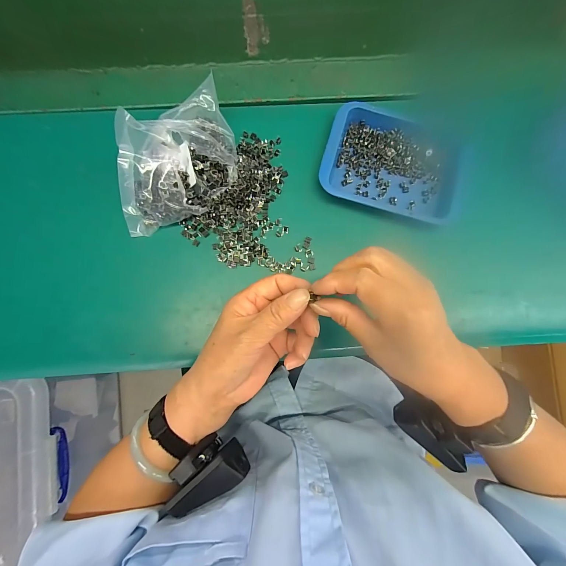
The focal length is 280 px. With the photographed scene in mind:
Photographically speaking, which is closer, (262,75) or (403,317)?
(403,317)

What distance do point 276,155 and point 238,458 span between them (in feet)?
1.030

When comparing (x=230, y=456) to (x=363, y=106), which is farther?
(x=363, y=106)

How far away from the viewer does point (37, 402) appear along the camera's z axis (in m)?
0.623

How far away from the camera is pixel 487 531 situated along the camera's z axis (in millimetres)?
188

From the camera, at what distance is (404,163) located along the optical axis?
0.330 m

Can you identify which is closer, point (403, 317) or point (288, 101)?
point (403, 317)

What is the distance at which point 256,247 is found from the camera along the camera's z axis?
1.032ft

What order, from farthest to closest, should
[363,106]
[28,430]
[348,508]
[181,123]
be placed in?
[28,430], [363,106], [181,123], [348,508]

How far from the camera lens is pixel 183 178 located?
1.003 feet

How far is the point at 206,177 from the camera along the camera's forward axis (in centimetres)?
30.7

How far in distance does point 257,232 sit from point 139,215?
0.128 meters

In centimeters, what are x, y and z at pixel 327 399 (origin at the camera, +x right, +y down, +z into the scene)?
(6.3, 16.5, 40.1)

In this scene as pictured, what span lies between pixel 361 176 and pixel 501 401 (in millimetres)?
254

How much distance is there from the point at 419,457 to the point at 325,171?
291mm

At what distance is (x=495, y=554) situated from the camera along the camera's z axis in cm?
17.6

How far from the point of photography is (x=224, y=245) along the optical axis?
0.313m

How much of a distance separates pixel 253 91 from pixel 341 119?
115mm

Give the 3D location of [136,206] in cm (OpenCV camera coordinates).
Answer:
(-15.5, -8.1, 30.0)

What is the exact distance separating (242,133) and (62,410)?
35.65 inches

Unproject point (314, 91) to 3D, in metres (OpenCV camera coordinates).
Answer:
(0.038, -0.229, 0.339)

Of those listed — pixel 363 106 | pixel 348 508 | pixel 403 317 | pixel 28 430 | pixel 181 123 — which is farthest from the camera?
pixel 28 430

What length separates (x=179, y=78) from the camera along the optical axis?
357 millimetres
